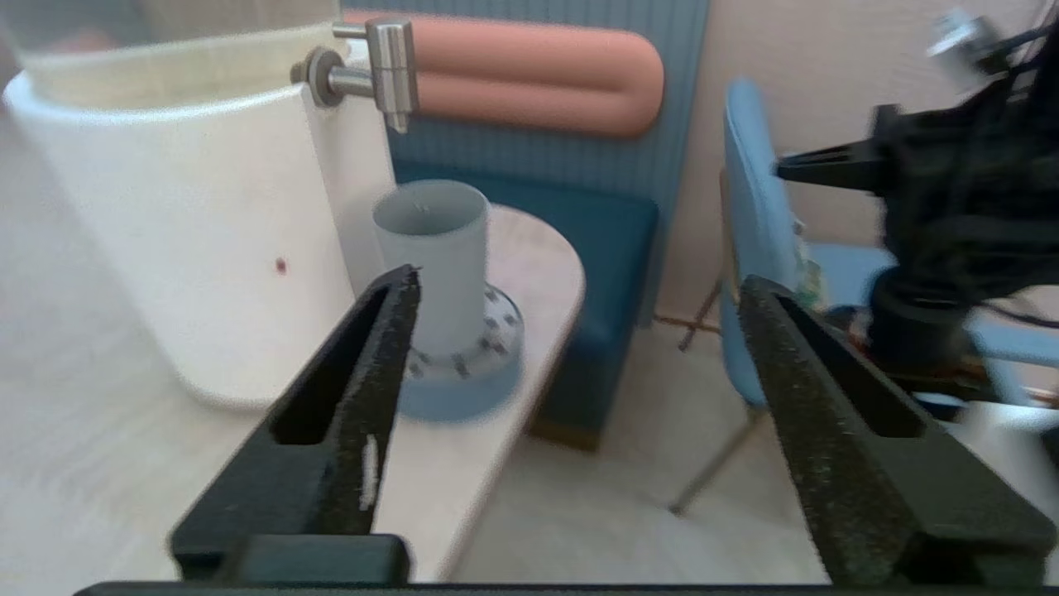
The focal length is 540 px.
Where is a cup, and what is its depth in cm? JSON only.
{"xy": [432, 216], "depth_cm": 41.8}
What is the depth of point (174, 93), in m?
0.313
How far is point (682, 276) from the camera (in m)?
1.545
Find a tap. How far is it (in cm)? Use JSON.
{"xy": [336, 81], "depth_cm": 34.8}
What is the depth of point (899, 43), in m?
1.056
